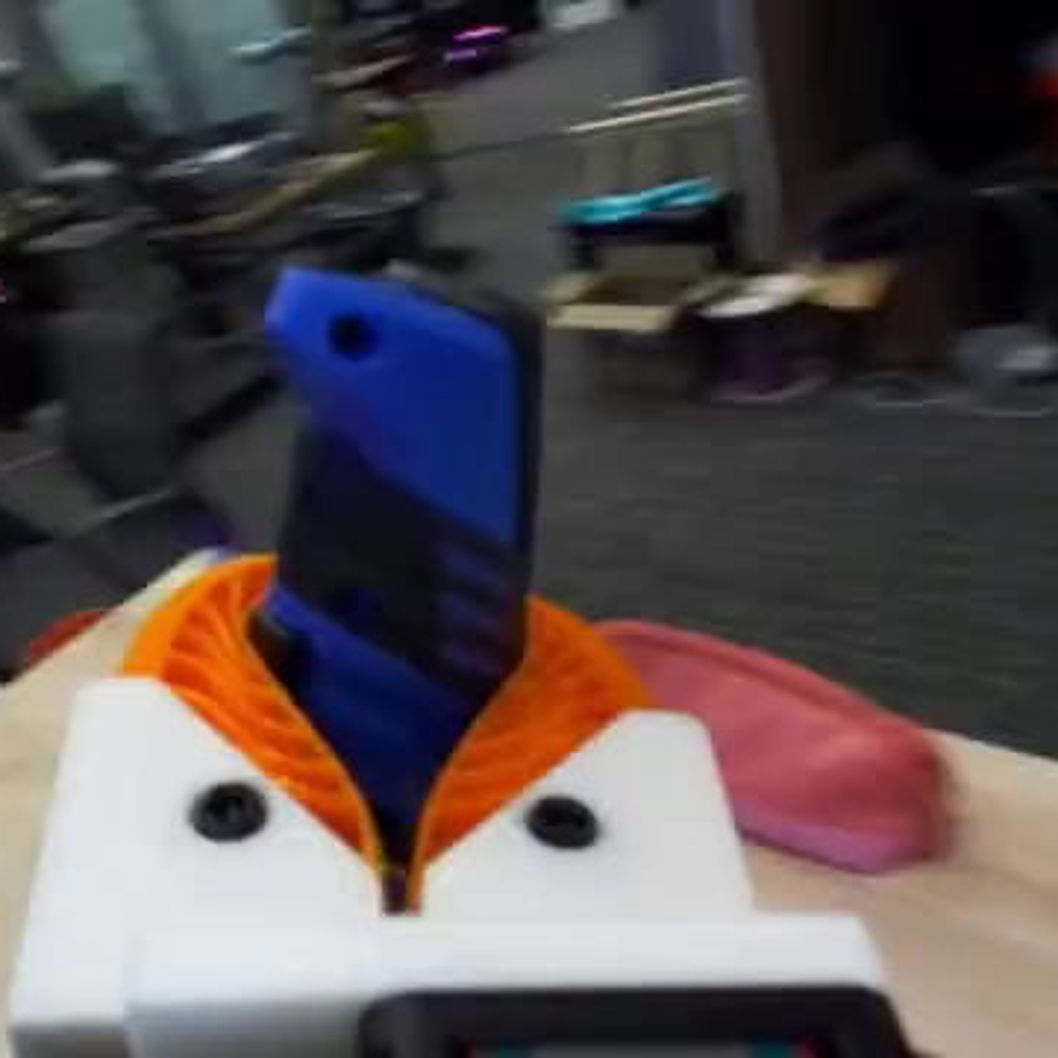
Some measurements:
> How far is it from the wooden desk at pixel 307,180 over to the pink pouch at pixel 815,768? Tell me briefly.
Somewhere around 4.244 m.
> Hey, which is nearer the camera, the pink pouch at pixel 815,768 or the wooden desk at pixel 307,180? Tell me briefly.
The pink pouch.
